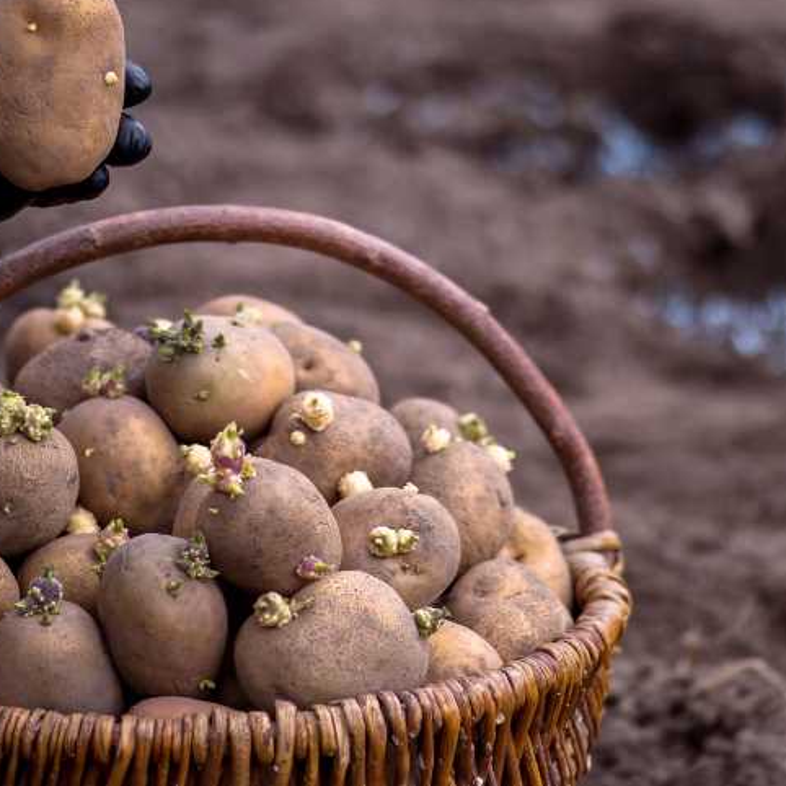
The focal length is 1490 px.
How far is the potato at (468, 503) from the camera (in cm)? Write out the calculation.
Endpoints: (433, 425), (500, 551)
Physical size ≈ 23.8 cm
Size in pixels = √((500 − 433)² + (551 − 425)²) = 143 px
Depth = focal length × physical size ÷ size in pixels = 1490 × 23.8 ÷ 143 = 248.0 cm
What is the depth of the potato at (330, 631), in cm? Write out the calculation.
Endpoints: (233, 662), (419, 629)
Physical size ≈ 26.5 cm
Size in pixels = √((419 − 233)² + (662 − 629)²) = 189 px
Depth = focal length × physical size ÷ size in pixels = 1490 × 26.5 ÷ 189 = 208.9 cm
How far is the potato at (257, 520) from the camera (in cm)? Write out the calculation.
Endpoints: (194, 475), (331, 572)
Physical size ≈ 24.3 cm
Size in pixels = √((331 − 194)² + (572 − 475)²) = 168 px
Depth = focal length × physical size ÷ size in pixels = 1490 × 24.3 ÷ 168 = 215.5 cm
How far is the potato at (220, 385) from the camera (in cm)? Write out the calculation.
Endpoints: (144, 378), (296, 378)
Physical size ≈ 24.5 cm
Size in pixels = 296 − 144 = 152 px
Depth = focal length × physical size ÷ size in pixels = 1490 × 24.5 ÷ 152 = 240.2 cm
